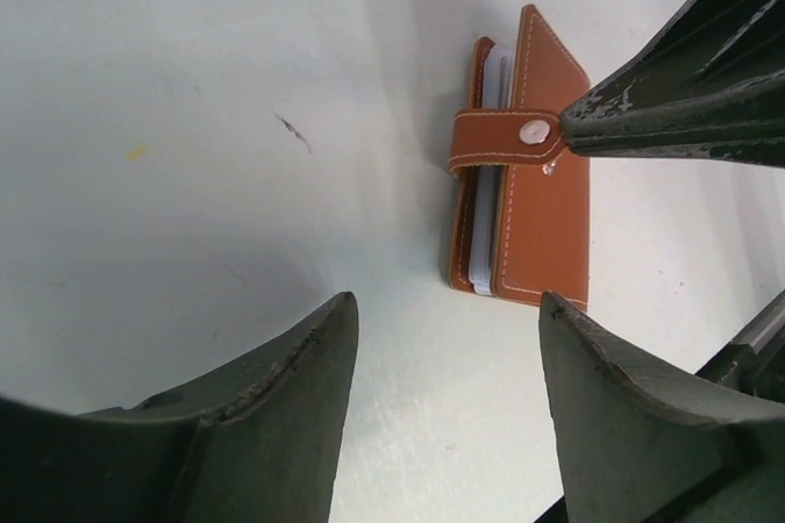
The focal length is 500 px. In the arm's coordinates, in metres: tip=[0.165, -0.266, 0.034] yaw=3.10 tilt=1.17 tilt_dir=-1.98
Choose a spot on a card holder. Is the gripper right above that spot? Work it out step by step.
Card holder: pixel (509, 138)
Where the gripper would land: (393, 308)
Offset right in the image ≈ 0.015 m
Offset up in the image ≈ 0.053 m
Image right, in the arm's axes = (cos(yaw), sin(yaw)) = (cos(3.10), sin(3.10)) = (-0.999, 0.042)
Image up, in the arm's axes = (-sin(yaw), cos(yaw)) = (-0.042, -0.999)
Move = offset right × image right + offset up × image up = 0.015 × (-0.999, 0.042) + 0.053 × (-0.042, -0.999) = (-0.017, -0.052) m
New position = tip + move = (0.165, -0.266) + (-0.017, -0.052) = (0.148, -0.318) m
Distance to move = √((-0.017)² + (-0.052)²) = 0.055 m
Lined up (within 0.02 m)? 0.055 ≥ 0.02, so no
